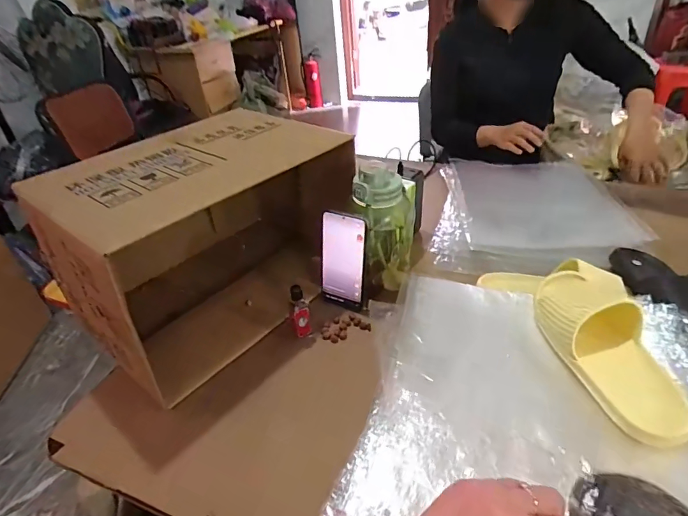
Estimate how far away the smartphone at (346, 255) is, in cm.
66.7
